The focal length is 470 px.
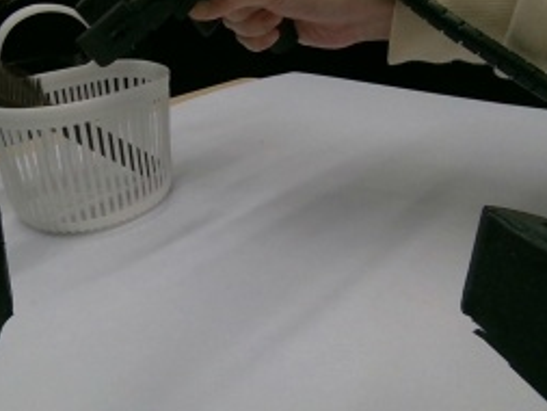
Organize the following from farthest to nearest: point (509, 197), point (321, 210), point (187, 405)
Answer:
point (509, 197)
point (321, 210)
point (187, 405)

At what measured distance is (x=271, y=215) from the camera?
1.158 ft

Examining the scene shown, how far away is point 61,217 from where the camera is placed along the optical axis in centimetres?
30.6

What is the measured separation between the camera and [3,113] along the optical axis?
0.27 metres

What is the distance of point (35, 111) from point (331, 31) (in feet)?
0.67

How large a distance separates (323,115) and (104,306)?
0.39m

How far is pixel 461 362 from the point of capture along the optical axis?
9.21 inches

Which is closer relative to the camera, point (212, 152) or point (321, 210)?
point (321, 210)

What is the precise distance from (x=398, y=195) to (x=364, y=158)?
0.245ft

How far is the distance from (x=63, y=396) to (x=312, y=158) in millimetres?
311

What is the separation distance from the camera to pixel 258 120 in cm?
55.2

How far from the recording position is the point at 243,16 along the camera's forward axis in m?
0.31

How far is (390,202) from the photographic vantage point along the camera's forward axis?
1.240 feet

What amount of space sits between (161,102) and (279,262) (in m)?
0.14

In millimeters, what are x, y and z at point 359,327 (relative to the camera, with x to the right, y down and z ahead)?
(44, 64, 251)

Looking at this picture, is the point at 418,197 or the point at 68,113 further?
the point at 418,197

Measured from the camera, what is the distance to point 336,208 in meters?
0.37

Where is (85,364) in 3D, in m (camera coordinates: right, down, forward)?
(-0.091, 0.077, 0.215)

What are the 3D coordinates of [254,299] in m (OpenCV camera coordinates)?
(-0.012, 0.053, 0.266)

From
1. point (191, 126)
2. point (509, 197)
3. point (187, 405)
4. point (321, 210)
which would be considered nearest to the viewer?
point (187, 405)

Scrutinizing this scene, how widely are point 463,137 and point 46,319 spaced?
0.43 metres

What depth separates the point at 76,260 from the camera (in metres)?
0.29

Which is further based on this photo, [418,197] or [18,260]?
[418,197]
